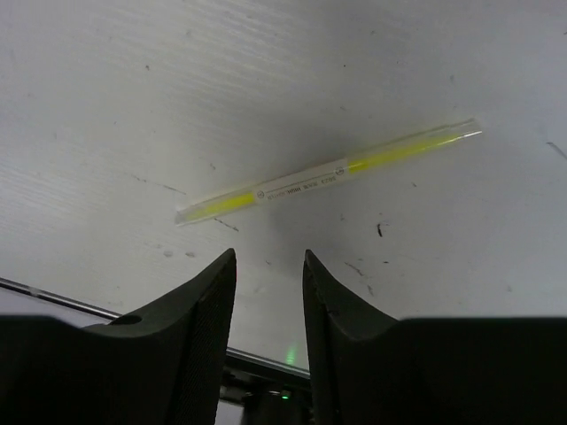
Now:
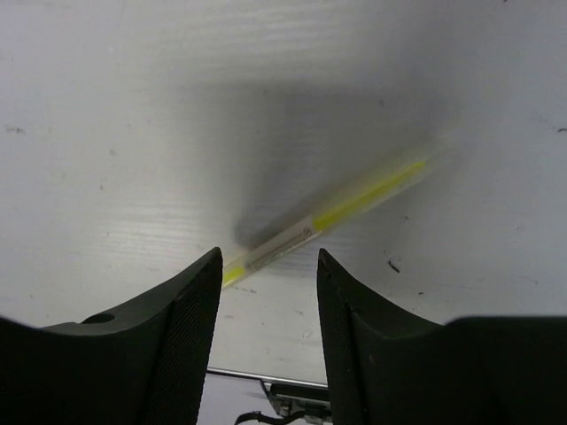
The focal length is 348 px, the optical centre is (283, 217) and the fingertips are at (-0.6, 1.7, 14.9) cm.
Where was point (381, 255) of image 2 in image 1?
[375, 216]
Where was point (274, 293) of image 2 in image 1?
[255, 236]
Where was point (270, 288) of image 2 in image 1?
[255, 229]
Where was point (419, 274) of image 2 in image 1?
[396, 243]
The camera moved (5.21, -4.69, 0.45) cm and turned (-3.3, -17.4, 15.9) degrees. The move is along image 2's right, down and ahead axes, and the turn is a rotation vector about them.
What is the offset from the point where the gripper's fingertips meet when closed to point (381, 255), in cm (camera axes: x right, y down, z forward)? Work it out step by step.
Same point in image 1: (375, 216)
Lens distortion: small
With the camera's turn undone = (375, 216) rotated by (3.3, 17.4, -15.9) degrees = (494, 150)
Disparity in x = 494 - 381 = 113 px
Pixels from centre = 494 - 283 = 211 px
Depth = (focal length · move right - pixels from centre · move ahead) / disparity = (348 · 5.21 - 211 · 0.45) / 113 = (1813.08 - 94.95) / 113 = 1718.13 / 113 = 15.2 cm
Right of the camera = (x - centre x) · depth / focal length = (381 - 283) · 15.2 / 348 = 4.3 cm
Down from the camera = (y - centre y) · depth / focal length = (255 - 217) · 15.2 / 348 = 1.7 cm
From the fingertips = (right, down, depth) - fingertips = (4.3, 1.7, 15.2) - (-0.6, 1.7, 14.9) = (4.9, 0.0, 0.3) cm
Between the fingers? maybe
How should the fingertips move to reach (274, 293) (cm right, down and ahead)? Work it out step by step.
Same point in image 1: (255, 236)
Lens distortion: small
With the camera's turn undone = (255, 236) rotated by (3.3, 17.4, -15.9) degrees = (364, 208)
Disparity in x = 364 - 274 = 90 px
Pixels from centre = 364 - 283 = 81 px
Depth = (focal length · move right - pixels from centre · move ahead) / disparity = (348 · 5.21 - 81 · 0.45) / 90 = (1813.08 - 36.45) / 90 = 1776.63 / 90 = 19.7 cm
Right of the camera = (x - centre x) · depth / focal length = (274 - 283) · 19.7 / 348 = -0.5 cm
Down from the camera = (y - centre y) · depth / focal length = (293 - 217) · 19.7 / 348 = 4.3 cm
From the fingertips = (right, down, depth) - fingertips = (-0.5, 4.3, 19.7) - (-0.6, 1.7, 14.9) = (0.1, 2.6, 4.8) cm
Between the fingers? no
